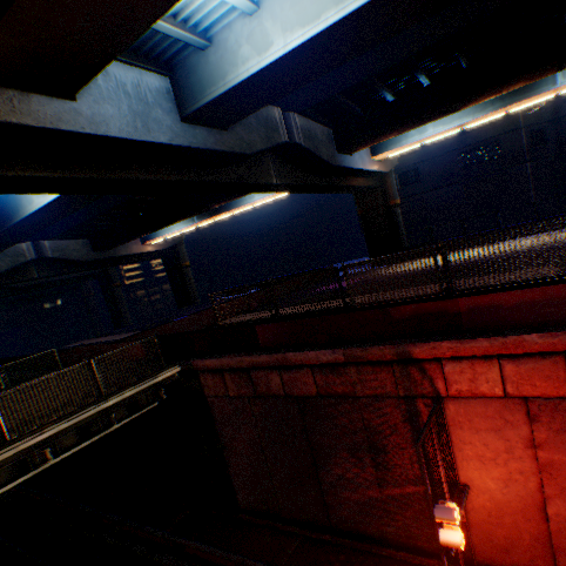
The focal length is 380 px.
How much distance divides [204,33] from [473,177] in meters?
32.6

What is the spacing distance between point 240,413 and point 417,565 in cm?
683

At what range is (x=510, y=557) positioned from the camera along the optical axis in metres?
8.54

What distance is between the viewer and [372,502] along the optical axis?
10455 millimetres

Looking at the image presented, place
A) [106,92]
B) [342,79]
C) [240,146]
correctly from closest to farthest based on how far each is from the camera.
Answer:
[106,92]
[240,146]
[342,79]

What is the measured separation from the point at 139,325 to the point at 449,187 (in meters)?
32.5

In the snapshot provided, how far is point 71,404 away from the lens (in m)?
11.7

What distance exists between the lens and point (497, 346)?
769 cm

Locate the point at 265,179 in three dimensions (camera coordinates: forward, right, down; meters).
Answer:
(17.87, -0.75, -4.76)

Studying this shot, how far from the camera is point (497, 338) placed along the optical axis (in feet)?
25.1

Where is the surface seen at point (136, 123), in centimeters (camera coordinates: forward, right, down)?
(1084, -400, -434)

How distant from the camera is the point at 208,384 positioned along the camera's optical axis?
43.7 feet

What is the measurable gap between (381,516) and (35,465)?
10014 millimetres

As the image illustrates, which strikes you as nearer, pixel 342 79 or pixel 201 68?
pixel 201 68

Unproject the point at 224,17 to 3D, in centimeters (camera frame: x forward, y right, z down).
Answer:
(1054, -151, -702)

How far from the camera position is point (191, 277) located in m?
46.2

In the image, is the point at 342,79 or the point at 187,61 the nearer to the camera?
the point at 187,61

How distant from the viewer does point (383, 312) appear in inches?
368

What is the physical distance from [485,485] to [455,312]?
4296 millimetres

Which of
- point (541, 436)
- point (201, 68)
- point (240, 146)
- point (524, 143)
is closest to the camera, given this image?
point (541, 436)

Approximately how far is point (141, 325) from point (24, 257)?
10.6 metres

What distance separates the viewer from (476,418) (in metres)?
8.39
